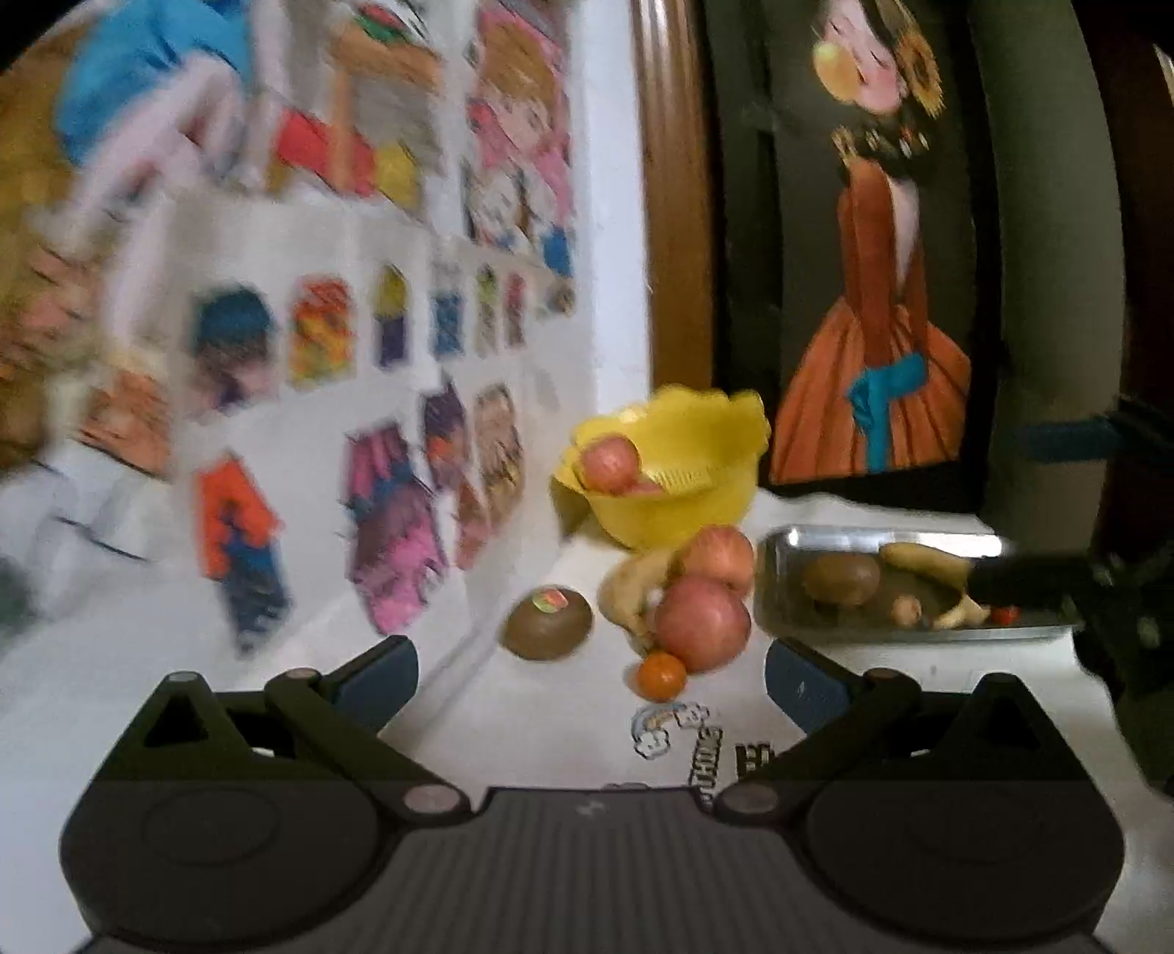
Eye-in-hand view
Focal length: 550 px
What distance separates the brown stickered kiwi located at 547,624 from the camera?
14.3 inches
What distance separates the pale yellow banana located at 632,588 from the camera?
17.0 inches
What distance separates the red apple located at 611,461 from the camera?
20.5 inches
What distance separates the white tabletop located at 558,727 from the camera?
12.5 inches
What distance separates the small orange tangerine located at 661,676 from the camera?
13.1 inches
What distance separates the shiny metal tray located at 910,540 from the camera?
19.6 inches
